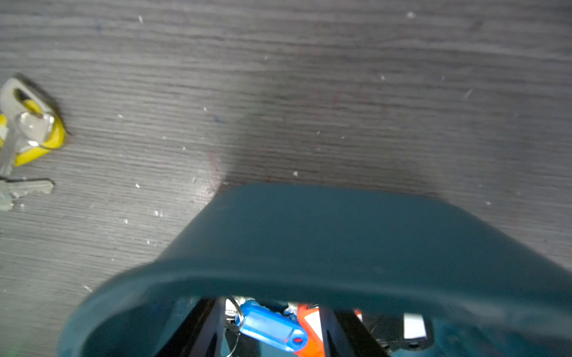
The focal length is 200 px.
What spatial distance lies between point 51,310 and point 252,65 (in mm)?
248

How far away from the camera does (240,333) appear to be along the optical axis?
12.7cm

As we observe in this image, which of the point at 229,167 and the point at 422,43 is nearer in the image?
the point at 422,43

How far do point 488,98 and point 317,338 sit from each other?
13.8cm

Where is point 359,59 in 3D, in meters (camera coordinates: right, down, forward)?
(0.031, -0.042, 0.075)

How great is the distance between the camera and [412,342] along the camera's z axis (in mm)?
112

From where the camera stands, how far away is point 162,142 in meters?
0.10

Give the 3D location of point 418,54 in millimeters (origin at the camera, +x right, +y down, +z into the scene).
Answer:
(52, -42, 73)

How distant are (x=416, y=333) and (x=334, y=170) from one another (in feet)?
0.32

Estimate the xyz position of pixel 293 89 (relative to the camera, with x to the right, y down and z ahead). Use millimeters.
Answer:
(7, -34, 82)

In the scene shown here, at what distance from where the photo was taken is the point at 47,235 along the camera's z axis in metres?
0.13

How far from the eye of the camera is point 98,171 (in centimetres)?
10.7

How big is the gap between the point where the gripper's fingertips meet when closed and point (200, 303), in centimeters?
3.5

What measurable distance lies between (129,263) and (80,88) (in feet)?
0.33

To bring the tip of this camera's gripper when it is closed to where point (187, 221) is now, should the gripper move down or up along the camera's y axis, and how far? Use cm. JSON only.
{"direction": "up", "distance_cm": 2.8}

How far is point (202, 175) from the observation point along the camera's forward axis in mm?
102

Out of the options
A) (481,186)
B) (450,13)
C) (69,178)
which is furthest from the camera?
(69,178)

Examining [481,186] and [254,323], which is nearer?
[481,186]

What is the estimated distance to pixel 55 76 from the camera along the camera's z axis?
0.294ft

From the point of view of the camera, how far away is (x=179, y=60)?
3.23 inches

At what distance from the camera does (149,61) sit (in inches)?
3.28

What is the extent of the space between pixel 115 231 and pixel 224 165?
8.6 centimetres

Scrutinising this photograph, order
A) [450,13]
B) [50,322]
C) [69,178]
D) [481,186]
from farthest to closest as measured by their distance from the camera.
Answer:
1. [50,322]
2. [69,178]
3. [481,186]
4. [450,13]

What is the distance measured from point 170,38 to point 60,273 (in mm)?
178

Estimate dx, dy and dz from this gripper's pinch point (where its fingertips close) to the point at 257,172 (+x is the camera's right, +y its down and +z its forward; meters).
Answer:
(-0.010, -0.054, 0.003)

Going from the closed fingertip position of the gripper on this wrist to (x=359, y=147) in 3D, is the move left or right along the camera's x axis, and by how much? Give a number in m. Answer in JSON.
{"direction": "right", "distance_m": 0.035}

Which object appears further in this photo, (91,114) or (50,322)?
(50,322)
